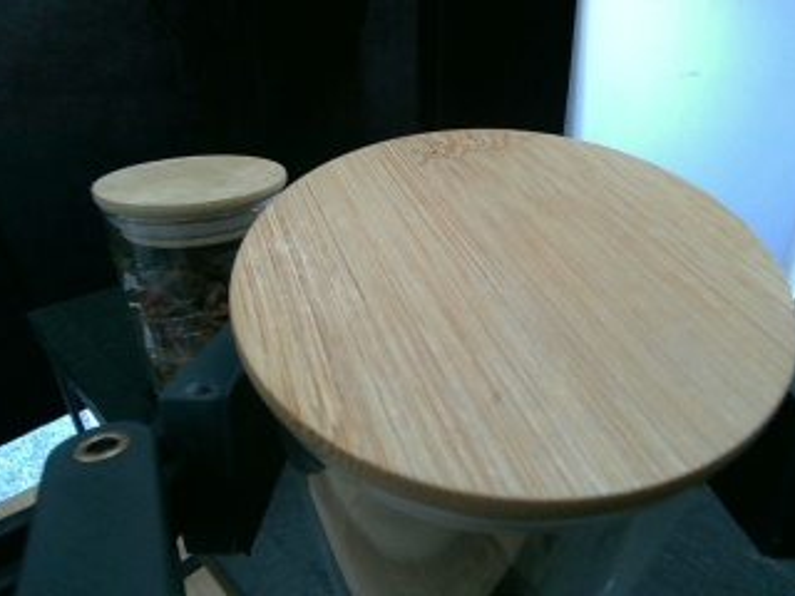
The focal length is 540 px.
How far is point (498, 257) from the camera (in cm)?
7.7
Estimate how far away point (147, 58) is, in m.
1.035
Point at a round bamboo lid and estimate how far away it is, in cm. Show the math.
Location: (515, 309)
Opposite edges: (233, 304), (792, 347)
Apparent size = sqrt((792 - 233)^2 + (347 - 304)^2) = 561 px
Real size: about 7.0 cm
Depth = focal length * real size / apparent size = 540 * 7.0 / 561 = 6.7 cm
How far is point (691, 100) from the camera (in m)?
1.512
